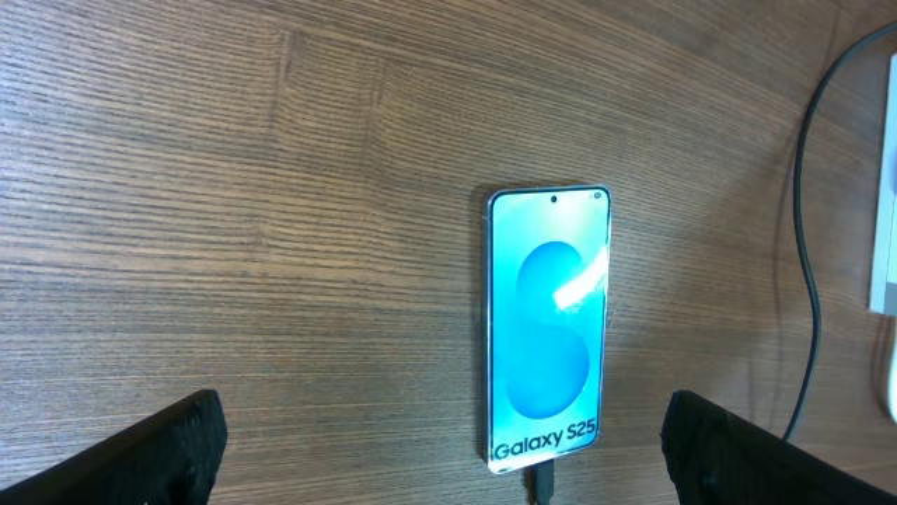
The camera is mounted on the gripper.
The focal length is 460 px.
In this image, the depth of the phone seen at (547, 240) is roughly 21.9 cm.
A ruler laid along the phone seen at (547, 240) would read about 14.3 cm.
